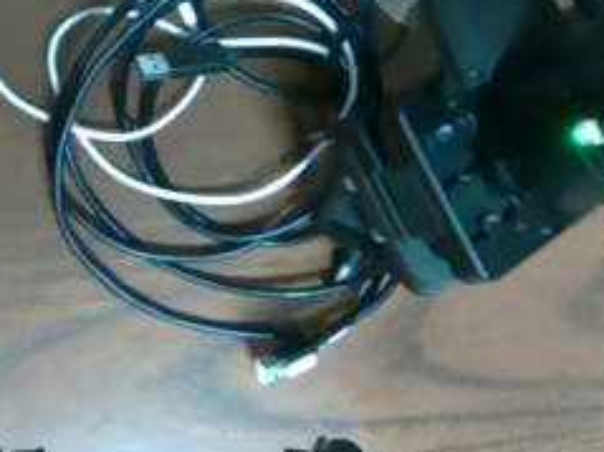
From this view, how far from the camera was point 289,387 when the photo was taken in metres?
0.368

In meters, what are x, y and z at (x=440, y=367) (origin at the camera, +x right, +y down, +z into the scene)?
(0.061, 0.064, 0.392)

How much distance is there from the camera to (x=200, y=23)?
0.365 metres

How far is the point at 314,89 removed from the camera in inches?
15.36

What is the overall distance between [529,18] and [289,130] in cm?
13.1

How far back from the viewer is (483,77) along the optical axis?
0.276 meters

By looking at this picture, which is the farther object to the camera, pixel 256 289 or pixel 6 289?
pixel 256 289

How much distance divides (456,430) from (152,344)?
0.472 ft

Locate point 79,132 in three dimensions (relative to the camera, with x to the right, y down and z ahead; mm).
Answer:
(-97, -41, 347)

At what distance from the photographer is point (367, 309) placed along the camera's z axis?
0.376 metres

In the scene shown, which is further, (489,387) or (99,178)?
(489,387)

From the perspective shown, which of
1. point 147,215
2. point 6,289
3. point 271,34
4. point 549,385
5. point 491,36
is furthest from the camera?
point 549,385

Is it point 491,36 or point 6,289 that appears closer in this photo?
point 491,36

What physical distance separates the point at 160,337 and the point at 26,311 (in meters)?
0.058

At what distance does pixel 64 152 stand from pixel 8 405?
0.109m

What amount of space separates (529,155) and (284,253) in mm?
138

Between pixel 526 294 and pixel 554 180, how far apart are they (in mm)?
156

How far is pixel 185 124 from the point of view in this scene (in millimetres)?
368

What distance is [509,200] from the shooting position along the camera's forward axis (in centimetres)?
28.1

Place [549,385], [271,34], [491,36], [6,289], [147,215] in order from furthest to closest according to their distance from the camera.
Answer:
[549,385]
[271,34]
[147,215]
[6,289]
[491,36]

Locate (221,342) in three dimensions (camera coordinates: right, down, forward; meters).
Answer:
(-0.037, 0.051, 0.361)

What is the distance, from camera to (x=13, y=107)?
0.344m

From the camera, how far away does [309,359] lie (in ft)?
1.207
